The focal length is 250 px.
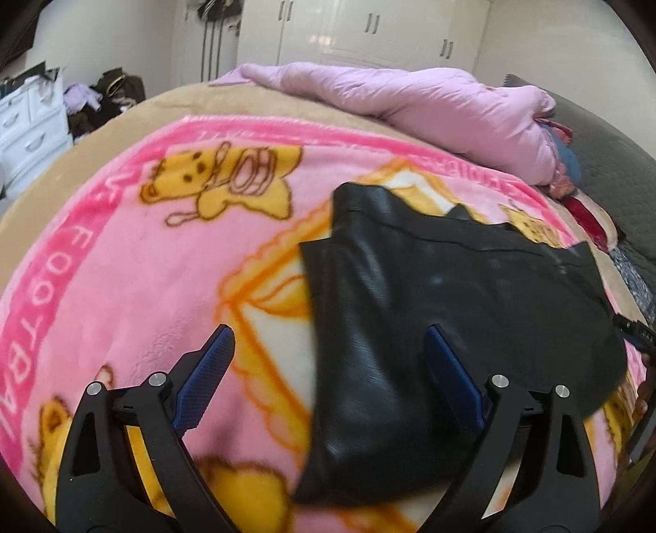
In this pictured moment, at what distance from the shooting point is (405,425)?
96mm

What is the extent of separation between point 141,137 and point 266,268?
500 mm

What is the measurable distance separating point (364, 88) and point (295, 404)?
2.884 feet

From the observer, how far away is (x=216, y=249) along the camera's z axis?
0.706ft

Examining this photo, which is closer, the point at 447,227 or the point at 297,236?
the point at 447,227

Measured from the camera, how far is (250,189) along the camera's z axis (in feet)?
0.958

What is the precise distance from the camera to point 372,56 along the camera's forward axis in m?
1.805

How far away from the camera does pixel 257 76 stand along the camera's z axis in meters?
1.034

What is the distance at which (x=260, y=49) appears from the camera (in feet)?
5.487

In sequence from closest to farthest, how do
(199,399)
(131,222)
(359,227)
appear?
(199,399) → (359,227) → (131,222)

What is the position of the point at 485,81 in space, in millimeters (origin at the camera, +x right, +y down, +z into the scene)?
(1601, -1825, 1693)

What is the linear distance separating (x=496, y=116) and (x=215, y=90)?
113.0cm

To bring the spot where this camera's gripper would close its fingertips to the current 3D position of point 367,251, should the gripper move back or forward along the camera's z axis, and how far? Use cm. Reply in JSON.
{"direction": "forward", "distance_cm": 3.8}

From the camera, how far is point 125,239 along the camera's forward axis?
19.6 cm

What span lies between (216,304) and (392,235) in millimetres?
145

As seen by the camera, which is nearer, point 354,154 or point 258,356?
point 258,356

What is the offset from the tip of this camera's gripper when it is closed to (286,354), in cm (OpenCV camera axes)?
(-2.8, 2.9, 3.3)

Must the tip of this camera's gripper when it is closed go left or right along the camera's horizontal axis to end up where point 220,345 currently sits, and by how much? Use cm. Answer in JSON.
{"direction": "left", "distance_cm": 4.7}

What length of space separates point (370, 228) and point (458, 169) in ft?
1.406

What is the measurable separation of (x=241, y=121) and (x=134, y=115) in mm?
500

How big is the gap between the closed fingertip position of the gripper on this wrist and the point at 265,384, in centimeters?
6.1

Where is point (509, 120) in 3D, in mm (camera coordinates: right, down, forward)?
(550, -424, 524)

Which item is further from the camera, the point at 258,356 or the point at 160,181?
the point at 160,181

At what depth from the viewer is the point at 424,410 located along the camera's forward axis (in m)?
0.101

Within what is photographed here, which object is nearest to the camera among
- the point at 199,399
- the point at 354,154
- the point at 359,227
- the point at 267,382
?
the point at 199,399

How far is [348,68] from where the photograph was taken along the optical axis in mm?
777

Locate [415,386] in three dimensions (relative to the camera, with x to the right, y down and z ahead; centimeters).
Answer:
(4.4, 6.3, 11.0)
